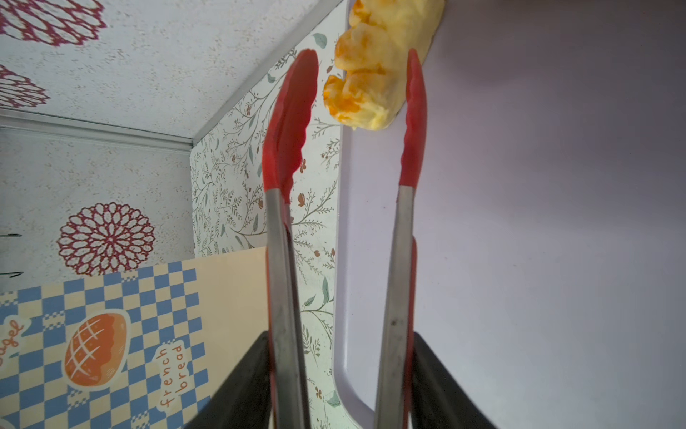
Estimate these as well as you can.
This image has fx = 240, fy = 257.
Would shoving the lilac tray at pixel x=538, y=222 rightward bring it closer to the middle of the picture?
Answer:
No.
Between the lilac tray at pixel x=538, y=222 and the image centre, which has the smaller pixel x-coordinate, the object or the centre?
Answer:
The centre.
